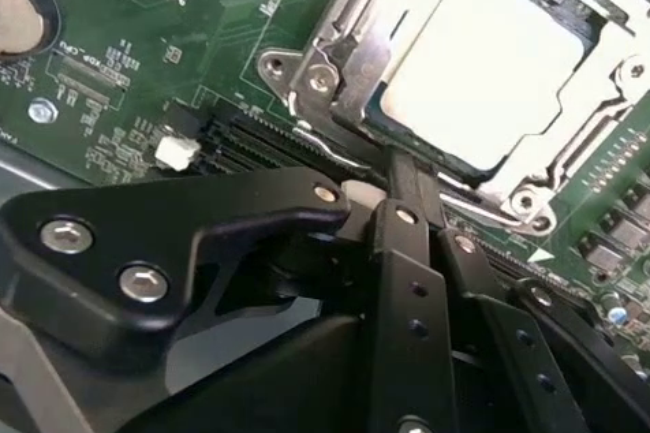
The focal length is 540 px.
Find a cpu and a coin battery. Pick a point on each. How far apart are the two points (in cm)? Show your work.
Cpu: pixel (479, 67), depth ≈ 14.1 cm
Coin battery: pixel (8, 12), depth ≈ 13.9 cm
Gap across the image ≈ 12.3 cm
Depth gap = 14.1 - 13.9 = 0.2 cm
Straight-line distance = √(gap across the image² + depth gap²) = √(12.3² + 0.2²) = 12.3 cm
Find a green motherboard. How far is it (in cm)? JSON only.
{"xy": [146, 6], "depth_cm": 14.3}
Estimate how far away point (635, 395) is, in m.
0.10
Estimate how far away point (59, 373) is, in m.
0.07
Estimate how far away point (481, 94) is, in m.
0.14
